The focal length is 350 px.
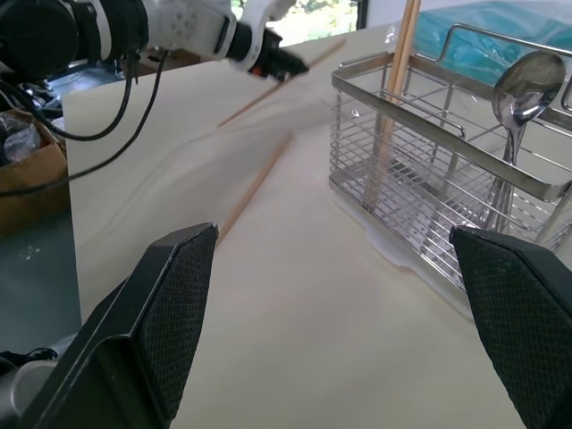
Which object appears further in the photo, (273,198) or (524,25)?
(524,25)

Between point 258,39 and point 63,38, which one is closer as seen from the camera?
point 63,38

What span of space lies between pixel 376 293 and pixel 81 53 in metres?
0.316

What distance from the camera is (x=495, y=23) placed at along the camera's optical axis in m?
0.610

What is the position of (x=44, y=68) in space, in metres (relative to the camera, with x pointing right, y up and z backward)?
(-0.178, 0.109, -0.262)

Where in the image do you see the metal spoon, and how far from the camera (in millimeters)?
(527, 80), 222 millimeters

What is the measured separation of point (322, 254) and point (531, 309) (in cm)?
27.2

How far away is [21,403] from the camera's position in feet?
1.035

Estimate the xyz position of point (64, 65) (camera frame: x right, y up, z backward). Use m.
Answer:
(-0.169, 0.115, -0.272)

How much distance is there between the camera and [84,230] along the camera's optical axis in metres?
0.381

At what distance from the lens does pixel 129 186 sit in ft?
1.407

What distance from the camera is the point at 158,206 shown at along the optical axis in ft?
1.307

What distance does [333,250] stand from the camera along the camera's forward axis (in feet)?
1.113

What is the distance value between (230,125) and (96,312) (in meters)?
0.483

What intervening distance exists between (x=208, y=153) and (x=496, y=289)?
0.430 m

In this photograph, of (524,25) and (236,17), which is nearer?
(236,17)

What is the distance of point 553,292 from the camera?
62 millimetres

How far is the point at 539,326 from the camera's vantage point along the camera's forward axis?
2.54 inches
